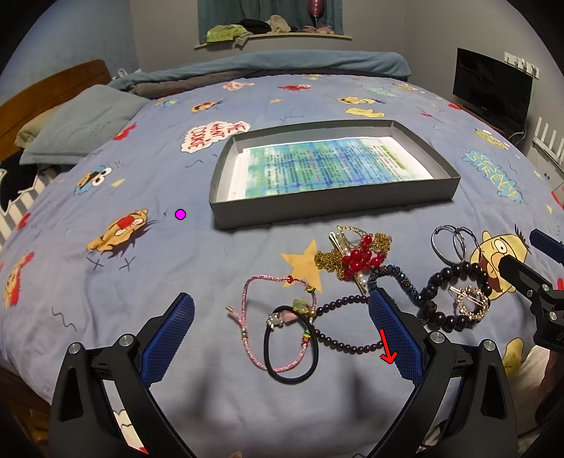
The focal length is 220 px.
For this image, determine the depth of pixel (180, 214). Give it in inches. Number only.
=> 9.8
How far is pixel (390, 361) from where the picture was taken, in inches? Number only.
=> 5.3
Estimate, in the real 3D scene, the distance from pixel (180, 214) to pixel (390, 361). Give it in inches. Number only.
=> 10.7
